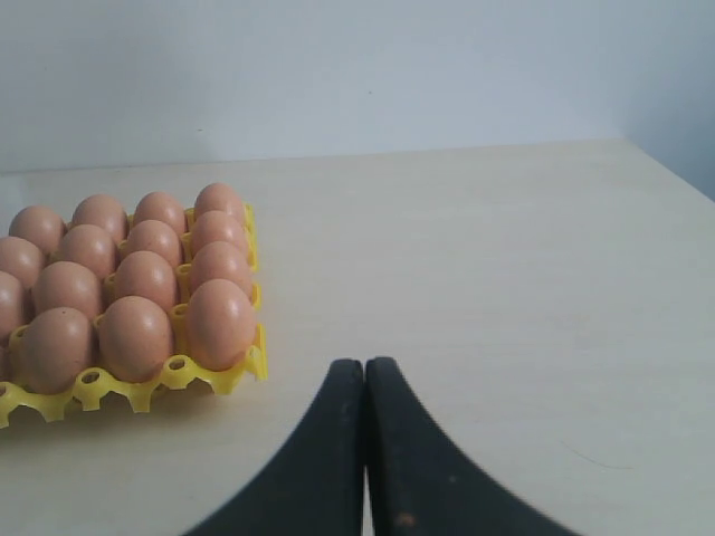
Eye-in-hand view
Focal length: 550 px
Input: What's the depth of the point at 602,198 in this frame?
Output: approximately 59.8cm
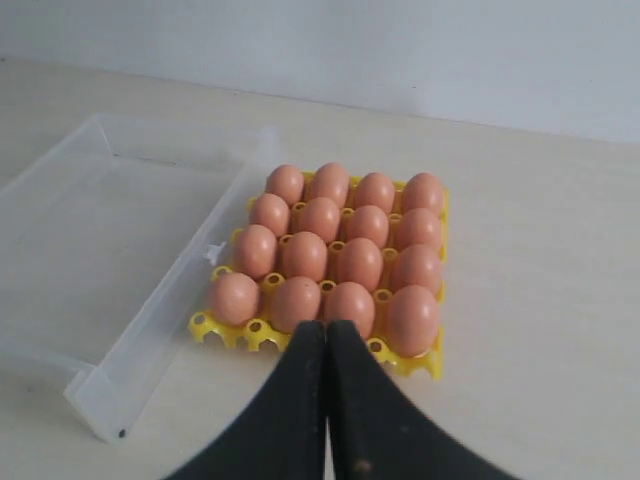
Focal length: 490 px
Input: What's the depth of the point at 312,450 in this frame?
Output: approximately 6.8cm
